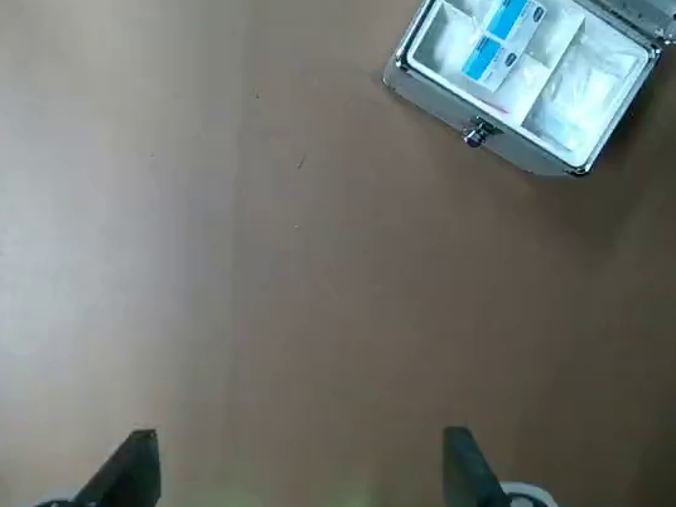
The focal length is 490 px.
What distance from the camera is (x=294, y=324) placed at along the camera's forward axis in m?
0.677

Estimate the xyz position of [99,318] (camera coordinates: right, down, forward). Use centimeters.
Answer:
(-32.7, 8.9, 66.0)

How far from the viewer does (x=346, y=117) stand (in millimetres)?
637

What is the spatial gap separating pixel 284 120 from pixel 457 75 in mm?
220

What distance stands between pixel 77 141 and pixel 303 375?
431 millimetres

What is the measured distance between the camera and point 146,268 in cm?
65.3

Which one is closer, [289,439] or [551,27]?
[551,27]

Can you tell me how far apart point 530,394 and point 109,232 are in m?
0.634

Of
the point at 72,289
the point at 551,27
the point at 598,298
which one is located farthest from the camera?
the point at 598,298

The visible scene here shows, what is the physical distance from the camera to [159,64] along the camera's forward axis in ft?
2.016

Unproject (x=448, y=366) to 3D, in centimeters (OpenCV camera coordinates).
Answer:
(15.8, 16.2, 69.8)

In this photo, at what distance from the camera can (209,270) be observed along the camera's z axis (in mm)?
658

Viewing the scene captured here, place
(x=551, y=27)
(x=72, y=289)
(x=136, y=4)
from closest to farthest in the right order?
(x=551, y=27) → (x=136, y=4) → (x=72, y=289)

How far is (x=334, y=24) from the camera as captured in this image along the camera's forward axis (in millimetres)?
619

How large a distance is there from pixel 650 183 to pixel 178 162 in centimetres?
63.7

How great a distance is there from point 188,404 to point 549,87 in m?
0.618

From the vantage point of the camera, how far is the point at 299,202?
651 mm

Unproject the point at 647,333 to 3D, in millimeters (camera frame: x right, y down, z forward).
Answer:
(449, 117, 707)

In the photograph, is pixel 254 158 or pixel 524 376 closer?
pixel 254 158

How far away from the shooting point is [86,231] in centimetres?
64.1

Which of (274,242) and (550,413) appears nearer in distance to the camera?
(274,242)

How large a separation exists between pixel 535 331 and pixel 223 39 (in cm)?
57.6

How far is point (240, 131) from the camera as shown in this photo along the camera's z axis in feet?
2.076
